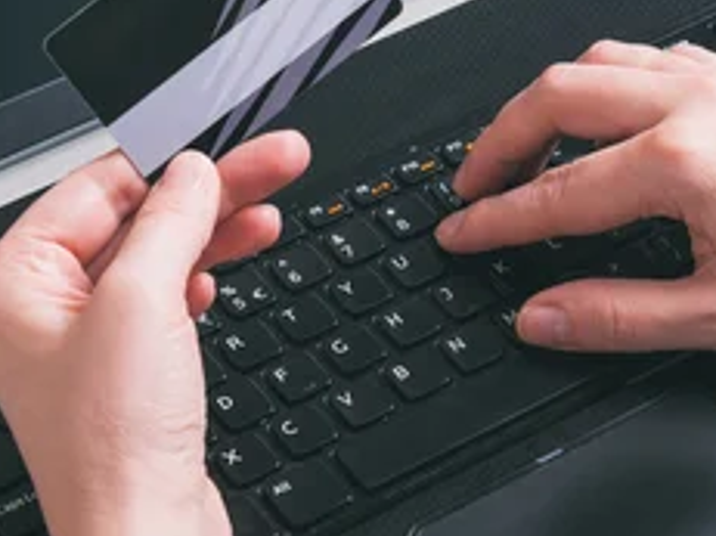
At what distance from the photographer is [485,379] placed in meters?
0.82

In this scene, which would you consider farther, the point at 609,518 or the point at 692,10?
the point at 692,10

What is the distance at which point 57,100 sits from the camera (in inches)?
35.4

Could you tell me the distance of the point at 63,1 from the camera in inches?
35.1

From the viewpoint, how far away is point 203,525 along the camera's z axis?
732 millimetres

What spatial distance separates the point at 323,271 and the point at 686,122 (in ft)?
0.50

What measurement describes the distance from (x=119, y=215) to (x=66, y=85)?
14cm

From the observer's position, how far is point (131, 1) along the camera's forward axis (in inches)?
30.0

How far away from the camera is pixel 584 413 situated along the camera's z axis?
0.82 m

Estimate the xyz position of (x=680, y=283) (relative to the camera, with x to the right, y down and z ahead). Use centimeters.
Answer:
(12, 1, 82)

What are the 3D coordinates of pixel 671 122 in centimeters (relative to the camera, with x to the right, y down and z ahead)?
(12, -6, 83)

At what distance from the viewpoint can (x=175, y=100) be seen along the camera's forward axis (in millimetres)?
771

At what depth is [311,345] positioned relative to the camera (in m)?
0.83

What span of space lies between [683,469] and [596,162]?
122 mm

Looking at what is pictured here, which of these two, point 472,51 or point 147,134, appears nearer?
point 147,134

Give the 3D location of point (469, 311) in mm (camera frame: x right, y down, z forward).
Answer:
(43, 17, 843)

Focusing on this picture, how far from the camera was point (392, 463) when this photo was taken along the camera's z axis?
80 cm

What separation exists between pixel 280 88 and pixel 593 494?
0.61ft

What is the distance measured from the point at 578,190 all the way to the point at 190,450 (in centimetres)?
20

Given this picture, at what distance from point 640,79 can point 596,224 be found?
64 mm
